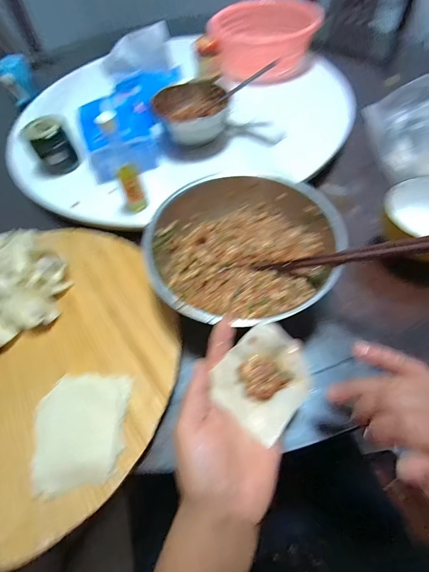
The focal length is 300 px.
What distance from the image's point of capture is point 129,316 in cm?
37.7

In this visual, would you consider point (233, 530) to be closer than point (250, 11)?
Yes

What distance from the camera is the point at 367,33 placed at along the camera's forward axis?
1.108m

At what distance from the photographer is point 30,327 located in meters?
0.364

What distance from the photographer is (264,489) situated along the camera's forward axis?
0.735 feet

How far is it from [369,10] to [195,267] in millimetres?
1296

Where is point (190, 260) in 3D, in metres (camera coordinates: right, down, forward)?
(-0.033, -0.034, 0.403)

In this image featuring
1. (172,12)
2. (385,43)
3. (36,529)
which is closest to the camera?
(36,529)

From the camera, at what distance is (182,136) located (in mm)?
511

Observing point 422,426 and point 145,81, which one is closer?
point 422,426

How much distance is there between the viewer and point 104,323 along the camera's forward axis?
37.2cm

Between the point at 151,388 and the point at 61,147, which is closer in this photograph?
the point at 151,388

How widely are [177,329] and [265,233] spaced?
172 mm

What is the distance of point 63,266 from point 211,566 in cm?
36.4

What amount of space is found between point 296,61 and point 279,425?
0.738 m

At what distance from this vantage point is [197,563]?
0.685 feet

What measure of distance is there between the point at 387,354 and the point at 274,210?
251mm

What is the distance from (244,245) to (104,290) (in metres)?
0.196

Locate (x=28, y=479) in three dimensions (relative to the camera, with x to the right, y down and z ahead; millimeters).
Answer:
(-185, 193, 298)

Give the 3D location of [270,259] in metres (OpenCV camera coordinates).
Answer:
(0.071, -0.034, 0.379)

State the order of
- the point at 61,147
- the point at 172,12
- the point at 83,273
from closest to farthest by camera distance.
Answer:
the point at 83,273 < the point at 61,147 < the point at 172,12

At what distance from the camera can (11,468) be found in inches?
11.94

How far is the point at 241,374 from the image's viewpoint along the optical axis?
0.266 meters
